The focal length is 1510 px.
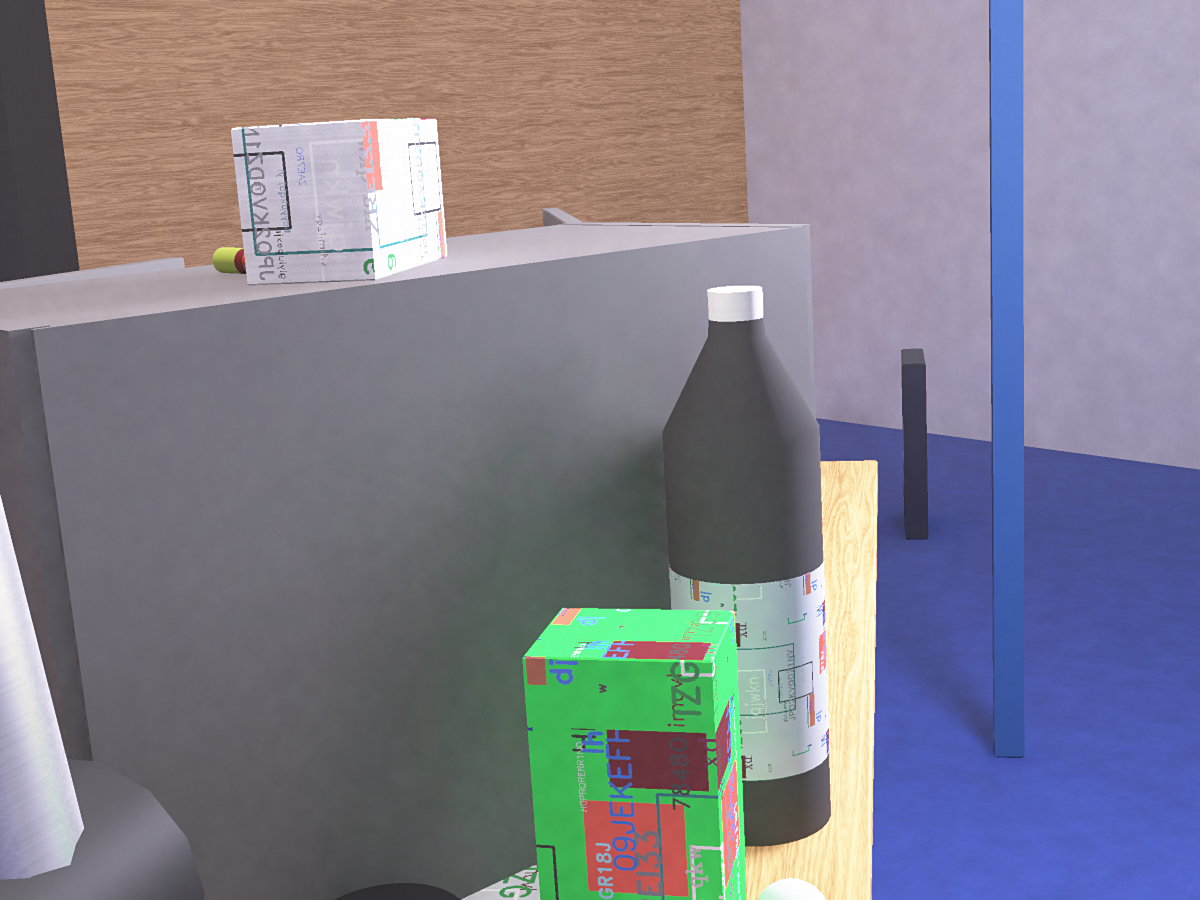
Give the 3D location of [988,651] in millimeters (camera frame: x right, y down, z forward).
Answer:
(746, 387, 2901)

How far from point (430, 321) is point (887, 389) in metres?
4.34

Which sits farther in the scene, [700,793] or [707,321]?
[707,321]

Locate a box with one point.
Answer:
[339, 199]

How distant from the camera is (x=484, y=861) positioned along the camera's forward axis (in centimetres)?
82.4

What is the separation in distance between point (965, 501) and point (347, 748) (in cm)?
343.2

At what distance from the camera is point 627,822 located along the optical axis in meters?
0.68

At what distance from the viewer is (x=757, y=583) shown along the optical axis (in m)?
0.82

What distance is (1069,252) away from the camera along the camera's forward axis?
14.354 ft

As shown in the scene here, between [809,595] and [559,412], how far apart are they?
6.77 inches

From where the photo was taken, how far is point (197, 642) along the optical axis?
0.69 meters

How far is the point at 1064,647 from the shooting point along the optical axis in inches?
114.09

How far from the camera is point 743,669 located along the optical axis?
83.3cm

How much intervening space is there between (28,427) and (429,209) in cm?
28.0

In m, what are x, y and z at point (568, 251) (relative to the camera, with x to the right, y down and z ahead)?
(-0.018, -0.113, 0.857)

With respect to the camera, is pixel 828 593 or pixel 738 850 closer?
pixel 738 850

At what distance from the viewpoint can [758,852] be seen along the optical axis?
84.9cm

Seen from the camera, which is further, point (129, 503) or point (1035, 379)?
point (1035, 379)
